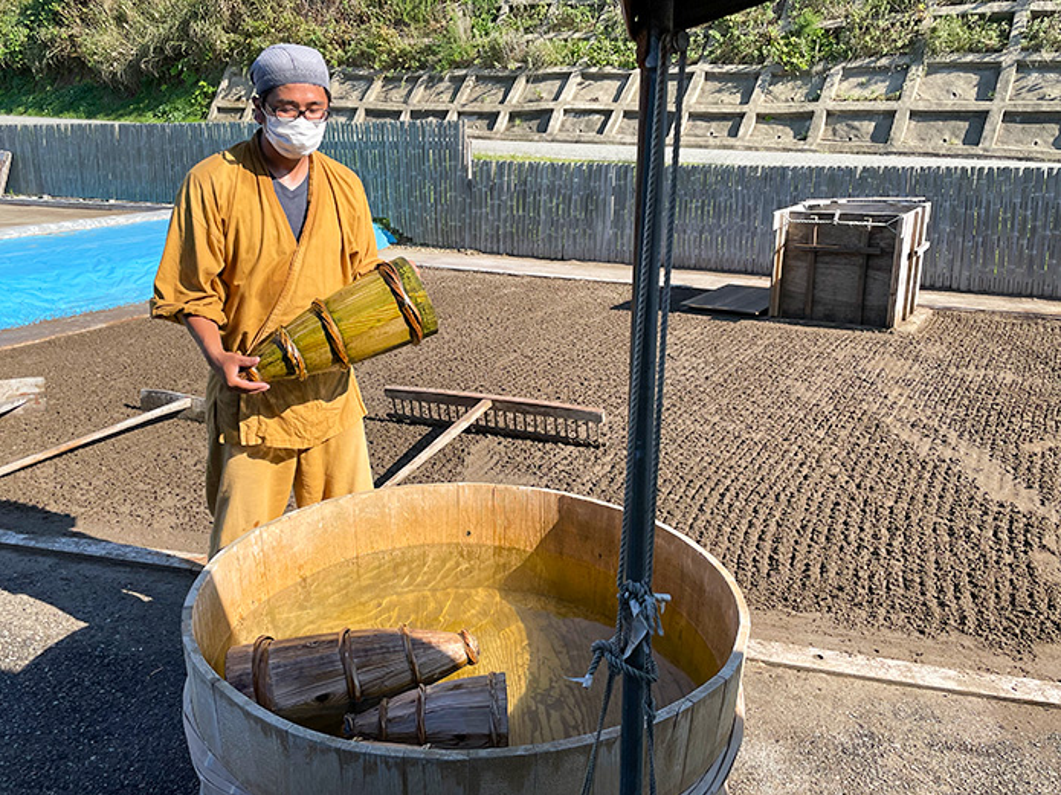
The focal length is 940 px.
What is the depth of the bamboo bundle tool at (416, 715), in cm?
214.8
